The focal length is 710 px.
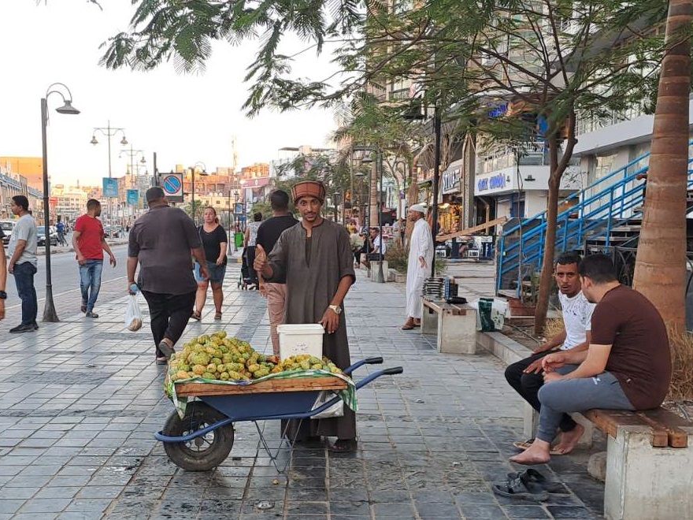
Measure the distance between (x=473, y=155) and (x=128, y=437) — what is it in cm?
3834

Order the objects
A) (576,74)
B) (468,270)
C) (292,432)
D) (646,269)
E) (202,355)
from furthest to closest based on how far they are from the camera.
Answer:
(468,270), (576,74), (646,269), (292,432), (202,355)

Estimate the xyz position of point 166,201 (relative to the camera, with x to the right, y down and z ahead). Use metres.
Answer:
(-2.01, -0.65, 7.86)

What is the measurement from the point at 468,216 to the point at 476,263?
1241 cm

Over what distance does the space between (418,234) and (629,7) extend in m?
4.27

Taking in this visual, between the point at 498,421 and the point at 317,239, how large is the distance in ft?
7.11

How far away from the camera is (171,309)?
738cm

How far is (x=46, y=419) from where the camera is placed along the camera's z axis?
5553 mm

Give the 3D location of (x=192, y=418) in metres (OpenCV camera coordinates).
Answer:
(-0.95, 0.98, 4.37)

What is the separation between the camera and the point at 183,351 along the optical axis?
15.2 ft

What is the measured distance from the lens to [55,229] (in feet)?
178

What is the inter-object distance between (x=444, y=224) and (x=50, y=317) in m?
39.3

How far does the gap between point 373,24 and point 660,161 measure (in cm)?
296

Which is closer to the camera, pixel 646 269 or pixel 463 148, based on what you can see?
pixel 646 269

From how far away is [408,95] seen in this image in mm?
14359

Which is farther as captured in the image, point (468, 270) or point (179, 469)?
point (468, 270)

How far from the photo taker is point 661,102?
6642 mm

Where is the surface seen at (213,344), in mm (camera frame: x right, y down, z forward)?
(-859, 547, 4573)

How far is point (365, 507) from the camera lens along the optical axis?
399 cm

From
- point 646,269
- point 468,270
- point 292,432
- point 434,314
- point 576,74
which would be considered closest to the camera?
point 292,432

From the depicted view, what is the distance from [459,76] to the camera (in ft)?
29.3

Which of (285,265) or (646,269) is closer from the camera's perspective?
(285,265)

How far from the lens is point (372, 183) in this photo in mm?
30003
